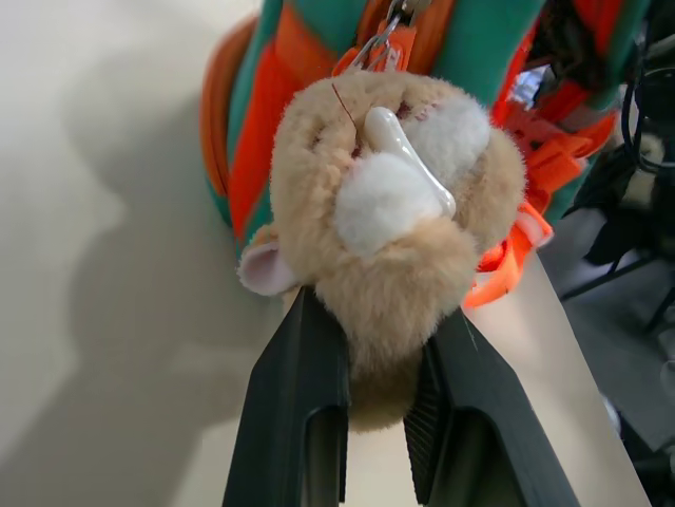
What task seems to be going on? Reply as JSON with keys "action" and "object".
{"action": "gripping", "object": "plush animal charm attached to a bag"}
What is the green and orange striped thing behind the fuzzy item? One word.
Bag
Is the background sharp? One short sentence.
No, the background at the right looks blurry.
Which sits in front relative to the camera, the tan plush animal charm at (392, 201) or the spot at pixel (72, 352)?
tan plush animal charm at (392, 201)
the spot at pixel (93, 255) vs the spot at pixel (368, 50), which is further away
spot at pixel (93, 255)
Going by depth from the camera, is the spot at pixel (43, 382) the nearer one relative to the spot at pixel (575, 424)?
yes
